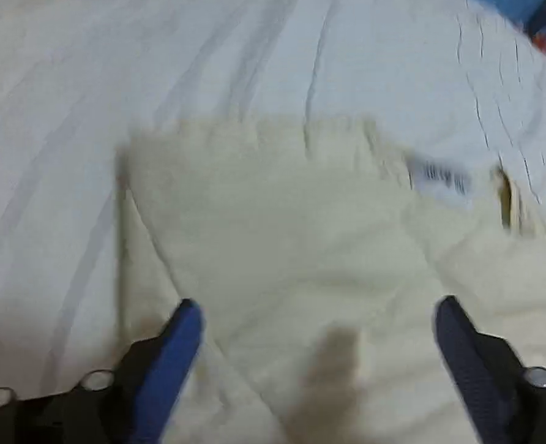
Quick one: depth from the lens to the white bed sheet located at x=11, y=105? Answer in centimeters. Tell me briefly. 20.3 centimeters, roughly.
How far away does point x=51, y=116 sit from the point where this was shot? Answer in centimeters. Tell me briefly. About 21.3 centimeters.
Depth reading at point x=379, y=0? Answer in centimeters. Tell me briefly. About 50.5 centimeters.
